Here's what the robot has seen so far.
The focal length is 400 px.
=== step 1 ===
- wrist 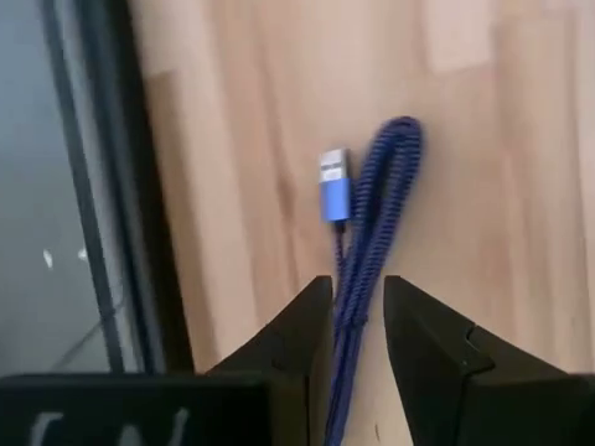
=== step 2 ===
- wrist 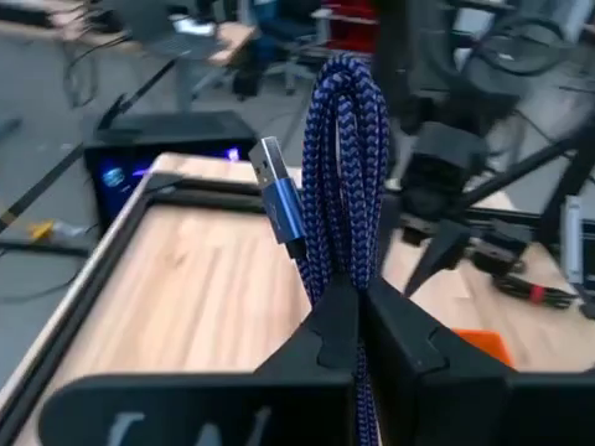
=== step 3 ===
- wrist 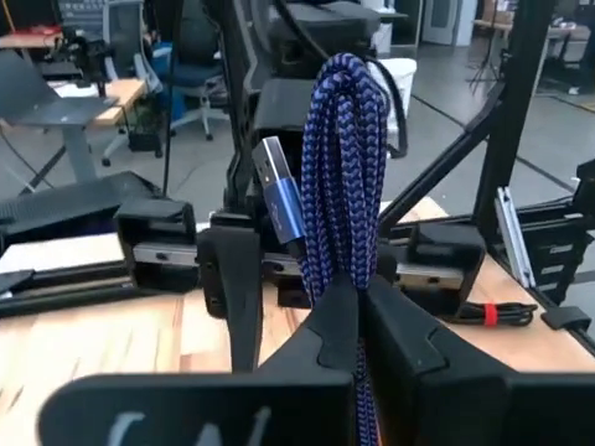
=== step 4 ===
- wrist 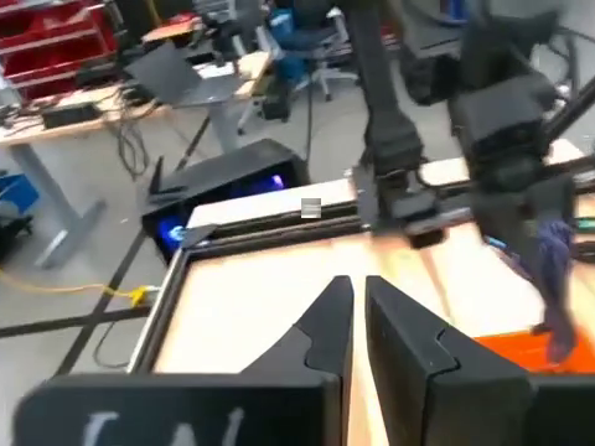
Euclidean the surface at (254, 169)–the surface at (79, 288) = 1476 millimetres
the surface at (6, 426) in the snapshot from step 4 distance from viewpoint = 1584 millimetres
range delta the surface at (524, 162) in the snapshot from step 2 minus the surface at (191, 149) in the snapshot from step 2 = -629 millimetres
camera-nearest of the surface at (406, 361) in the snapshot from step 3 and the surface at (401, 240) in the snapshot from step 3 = the surface at (406, 361) in the snapshot from step 3
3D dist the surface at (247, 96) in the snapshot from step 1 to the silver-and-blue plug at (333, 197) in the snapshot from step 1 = 61 millimetres
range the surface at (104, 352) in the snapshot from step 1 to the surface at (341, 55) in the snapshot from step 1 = 196 millimetres
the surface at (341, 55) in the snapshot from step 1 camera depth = 157 millimetres
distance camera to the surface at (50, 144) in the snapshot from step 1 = 219 millimetres
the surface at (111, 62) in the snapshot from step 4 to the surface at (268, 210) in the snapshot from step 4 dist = 1886 millimetres
